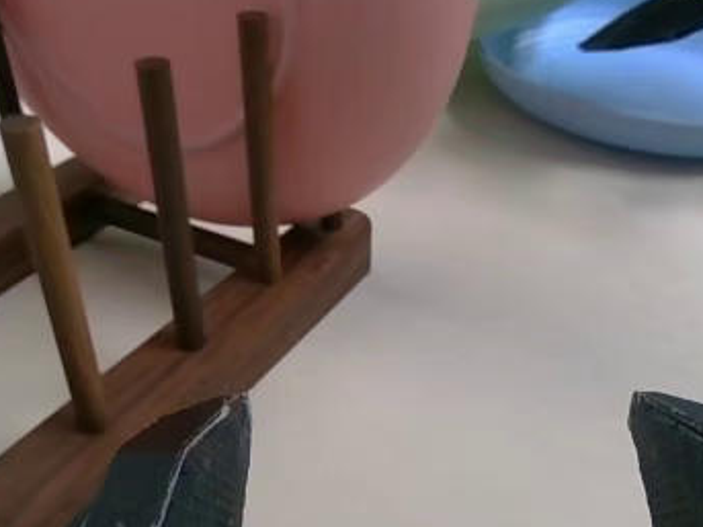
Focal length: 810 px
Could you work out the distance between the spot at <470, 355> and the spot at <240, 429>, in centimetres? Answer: About 16 centimetres apart.
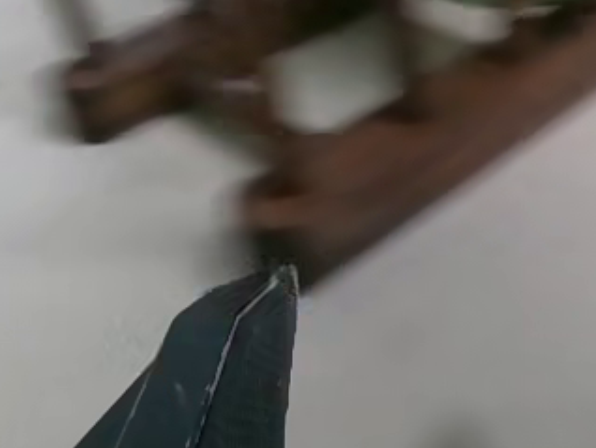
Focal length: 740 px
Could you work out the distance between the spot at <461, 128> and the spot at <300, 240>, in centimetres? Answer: About 5 centimetres apart.
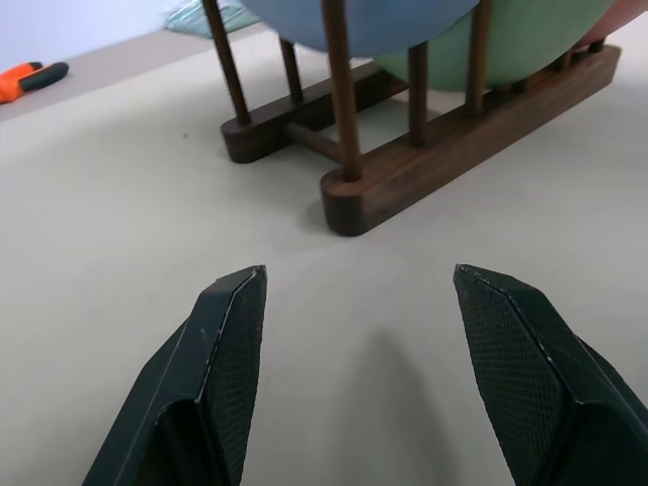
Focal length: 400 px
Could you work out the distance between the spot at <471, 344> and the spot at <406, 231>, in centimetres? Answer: About 7 centimetres apart.
